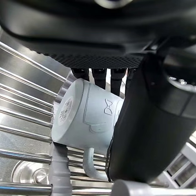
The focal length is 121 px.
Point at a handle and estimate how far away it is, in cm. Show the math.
Position in the image: (91, 165)
Endpoints: (84, 150), (98, 179)
Apparent span = √((98 − 84)² + (179 − 150)²) = 32 px
Real span ≈ 2.8 cm
Distance = focal length × real span / apparent span = 121 × 2.8 / 32 = 10.6 cm
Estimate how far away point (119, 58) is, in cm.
6.5
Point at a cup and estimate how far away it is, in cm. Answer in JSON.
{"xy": [85, 116], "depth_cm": 9.1}
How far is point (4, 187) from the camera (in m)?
0.086
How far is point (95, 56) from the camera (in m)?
0.063
